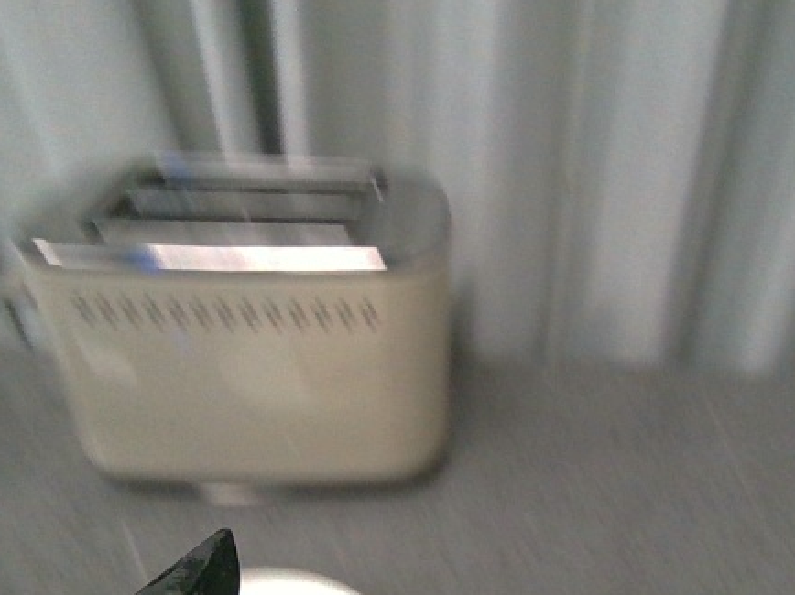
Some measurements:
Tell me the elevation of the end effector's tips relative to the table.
around 273 millimetres
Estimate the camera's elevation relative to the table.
around 347 millimetres
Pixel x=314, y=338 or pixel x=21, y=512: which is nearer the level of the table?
pixel x=21, y=512
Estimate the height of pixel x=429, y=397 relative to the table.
around 78 millimetres
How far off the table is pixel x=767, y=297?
around 71 millimetres
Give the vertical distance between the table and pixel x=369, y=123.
around 191 millimetres
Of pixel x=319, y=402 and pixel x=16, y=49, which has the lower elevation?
pixel x=319, y=402
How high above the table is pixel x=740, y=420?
around 0 millimetres
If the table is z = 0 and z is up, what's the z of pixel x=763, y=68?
around 246 millimetres
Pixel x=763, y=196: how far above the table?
around 150 millimetres
